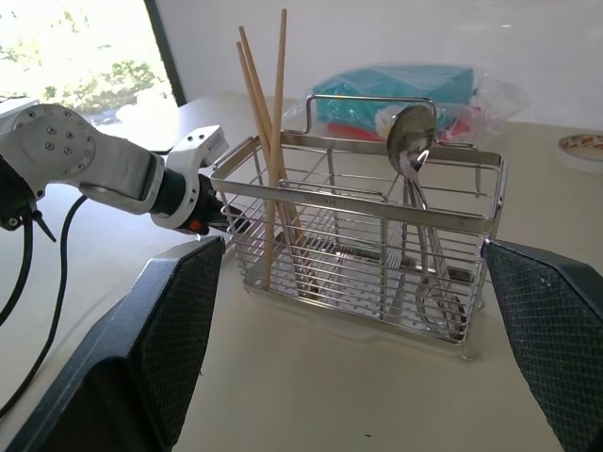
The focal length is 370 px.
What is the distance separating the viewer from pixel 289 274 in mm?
380

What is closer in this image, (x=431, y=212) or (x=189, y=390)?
(x=189, y=390)

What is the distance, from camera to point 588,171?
0.475 metres

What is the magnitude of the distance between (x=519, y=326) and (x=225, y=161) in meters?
0.251

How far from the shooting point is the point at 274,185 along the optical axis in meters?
0.323

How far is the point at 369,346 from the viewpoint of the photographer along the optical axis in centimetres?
30.9

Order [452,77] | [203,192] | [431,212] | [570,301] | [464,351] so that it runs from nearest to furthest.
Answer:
[570,301]
[431,212]
[464,351]
[203,192]
[452,77]

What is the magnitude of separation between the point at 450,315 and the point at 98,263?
1.321 ft

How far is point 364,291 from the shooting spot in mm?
322

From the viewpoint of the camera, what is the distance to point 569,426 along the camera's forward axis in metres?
0.067

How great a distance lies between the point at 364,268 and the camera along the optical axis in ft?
1.236

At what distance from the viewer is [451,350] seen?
0.966ft

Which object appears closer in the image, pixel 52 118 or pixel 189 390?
pixel 189 390

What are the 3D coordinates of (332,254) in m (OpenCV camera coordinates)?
(0.036, 0.028, 0.380)

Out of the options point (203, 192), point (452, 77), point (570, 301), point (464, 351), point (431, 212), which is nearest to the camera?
point (570, 301)

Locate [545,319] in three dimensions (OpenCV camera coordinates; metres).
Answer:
(0.050, 0.019, 0.074)

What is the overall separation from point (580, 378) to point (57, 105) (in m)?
0.323

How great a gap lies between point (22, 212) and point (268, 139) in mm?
188

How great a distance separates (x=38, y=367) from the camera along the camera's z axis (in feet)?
1.109

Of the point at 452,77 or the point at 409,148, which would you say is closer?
the point at 409,148

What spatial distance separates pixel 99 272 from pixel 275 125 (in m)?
0.291

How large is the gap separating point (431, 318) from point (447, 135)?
0.336 meters

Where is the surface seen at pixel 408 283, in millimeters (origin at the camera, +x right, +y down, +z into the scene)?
(98, 50, 326)
